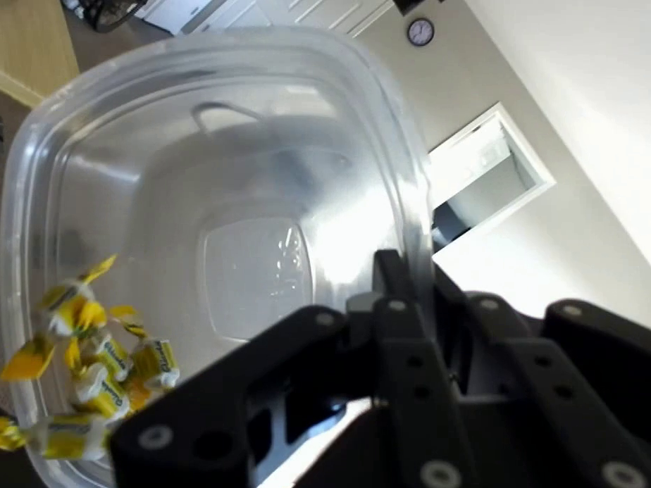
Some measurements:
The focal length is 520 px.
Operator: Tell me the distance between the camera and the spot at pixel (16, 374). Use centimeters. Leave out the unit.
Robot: 18.0
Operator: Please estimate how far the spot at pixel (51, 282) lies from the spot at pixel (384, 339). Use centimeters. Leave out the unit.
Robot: 15.8
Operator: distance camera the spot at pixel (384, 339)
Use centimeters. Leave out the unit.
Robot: 11.0
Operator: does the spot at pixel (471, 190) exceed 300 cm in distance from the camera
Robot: yes
